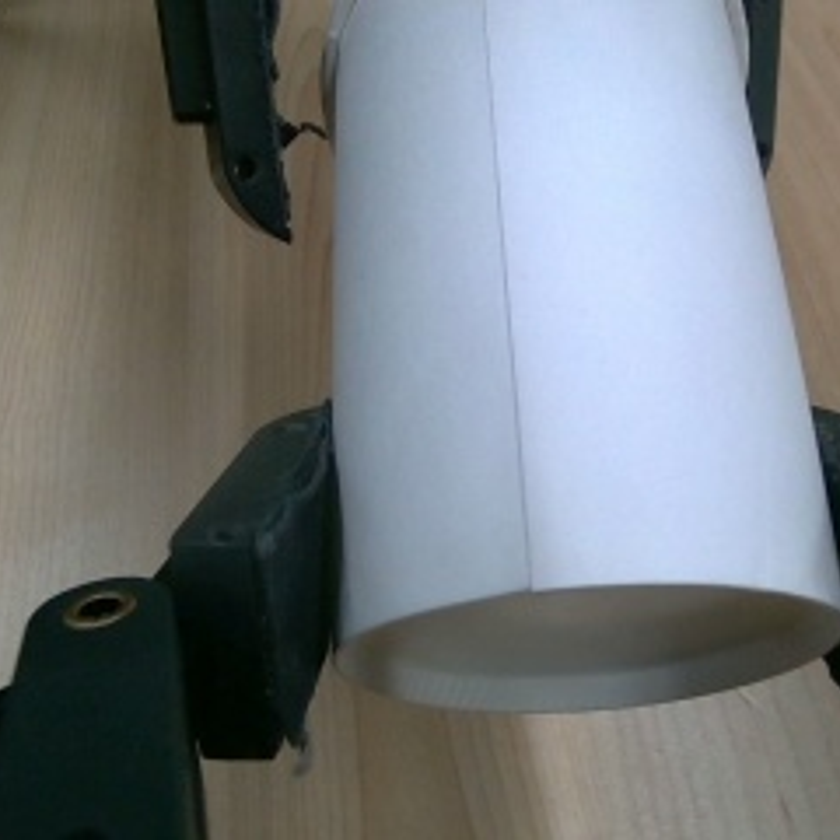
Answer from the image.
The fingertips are 86 mm off the table.
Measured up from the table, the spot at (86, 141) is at 0 mm.
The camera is 185 mm above the table.
